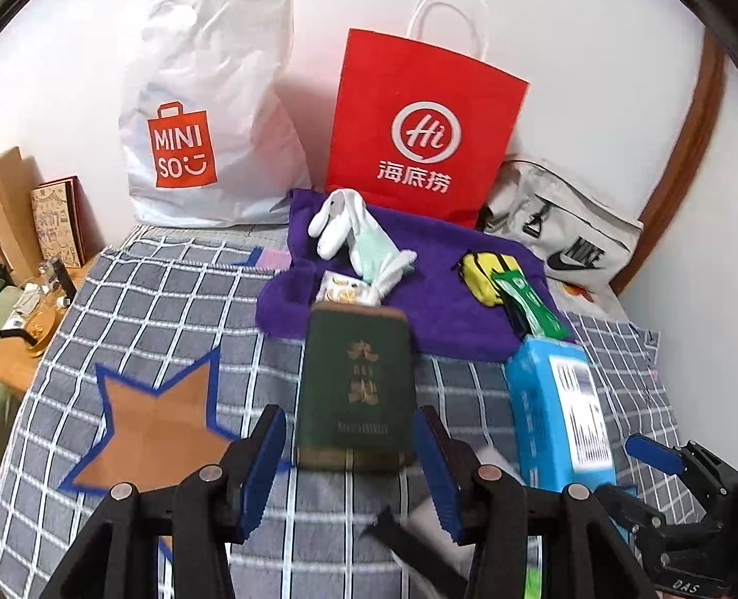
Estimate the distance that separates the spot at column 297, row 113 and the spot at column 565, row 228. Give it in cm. 45.0 cm
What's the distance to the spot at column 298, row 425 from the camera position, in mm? 176 mm
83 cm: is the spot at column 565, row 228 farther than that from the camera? no
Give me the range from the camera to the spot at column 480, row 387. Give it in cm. 29.4 cm
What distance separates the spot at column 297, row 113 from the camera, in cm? 41.7 cm
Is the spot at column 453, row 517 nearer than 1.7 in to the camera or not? no
